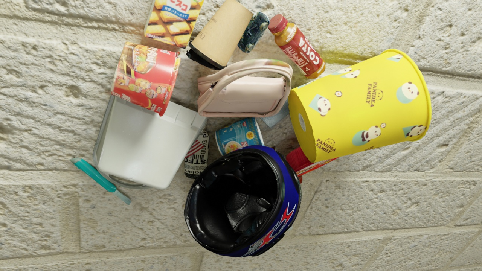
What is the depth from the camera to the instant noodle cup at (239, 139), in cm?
88.2
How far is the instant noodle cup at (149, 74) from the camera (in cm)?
69.3
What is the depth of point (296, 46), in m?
0.749
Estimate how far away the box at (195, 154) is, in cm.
90.7
